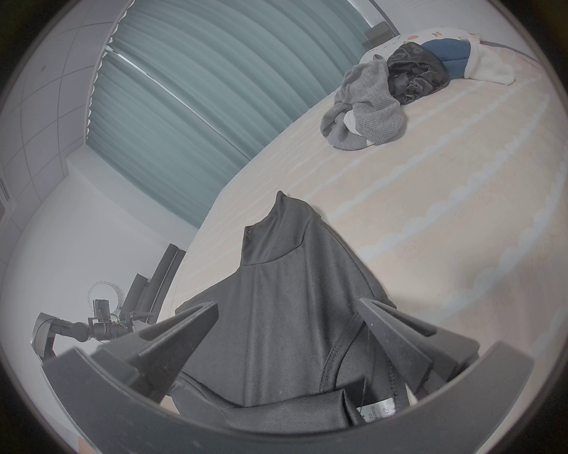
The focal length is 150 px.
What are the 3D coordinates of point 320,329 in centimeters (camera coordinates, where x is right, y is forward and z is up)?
(3.4, 12.3, -9.4)

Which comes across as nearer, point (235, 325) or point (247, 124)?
point (235, 325)

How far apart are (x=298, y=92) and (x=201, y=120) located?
0.956 meters

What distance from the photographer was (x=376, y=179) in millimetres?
181

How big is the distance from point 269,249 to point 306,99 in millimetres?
1407

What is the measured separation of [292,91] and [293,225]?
1395 mm

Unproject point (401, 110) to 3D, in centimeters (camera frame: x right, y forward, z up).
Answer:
(23.5, 20.8, 23.1)

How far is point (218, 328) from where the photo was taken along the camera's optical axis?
232mm

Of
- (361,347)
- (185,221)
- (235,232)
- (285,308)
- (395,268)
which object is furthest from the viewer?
(185,221)

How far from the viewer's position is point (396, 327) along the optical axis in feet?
0.170

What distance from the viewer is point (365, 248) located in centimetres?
14.6

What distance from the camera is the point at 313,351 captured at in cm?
11.6

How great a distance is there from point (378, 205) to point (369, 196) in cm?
2.2

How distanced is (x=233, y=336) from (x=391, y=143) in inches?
15.18

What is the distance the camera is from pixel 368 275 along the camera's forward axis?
125mm

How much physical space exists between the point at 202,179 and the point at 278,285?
1.956 m

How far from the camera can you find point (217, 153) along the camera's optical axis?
1.485m

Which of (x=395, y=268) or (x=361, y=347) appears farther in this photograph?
(x=395, y=268)

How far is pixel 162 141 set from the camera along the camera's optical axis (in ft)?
4.382

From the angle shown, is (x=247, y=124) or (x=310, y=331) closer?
(x=310, y=331)

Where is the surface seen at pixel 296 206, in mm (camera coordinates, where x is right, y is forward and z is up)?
(20, 228, 31)

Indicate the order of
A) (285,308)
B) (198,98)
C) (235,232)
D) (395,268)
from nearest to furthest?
(395,268) < (285,308) < (235,232) < (198,98)

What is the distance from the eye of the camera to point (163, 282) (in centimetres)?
169.7
